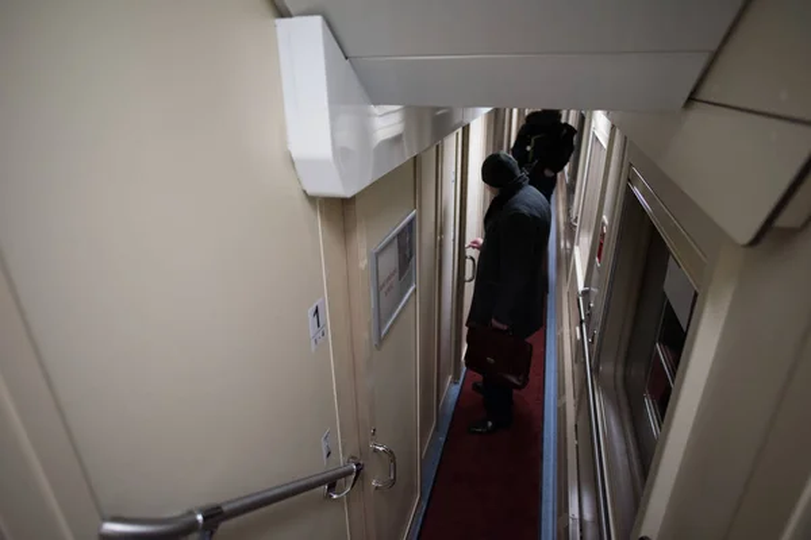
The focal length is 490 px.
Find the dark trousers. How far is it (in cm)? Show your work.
Location: (496, 401)
Edges: (487, 377), (506, 423)
Span in pixels = √((506 - 487)² + (423 - 377)²) = 50 px
Actual span ≈ 32.8 cm
Distance from the camera = focal length · actual span / span in pixels = 490 · 32.8 / 50 = 321.4 cm
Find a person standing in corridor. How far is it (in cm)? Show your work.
Location: (508, 272)
Edges: (498, 428), (514, 161)
Span in pixels = √((514 - 498)² + (428 - 161)²) = 267 px
Actual span ≈ 147.8 cm
Distance from the camera = focal length · actual span / span in pixels = 490 · 147.8 / 267 = 271.2 cm
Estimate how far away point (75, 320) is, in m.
0.794
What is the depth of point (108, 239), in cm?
82.3
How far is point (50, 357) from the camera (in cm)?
76.9
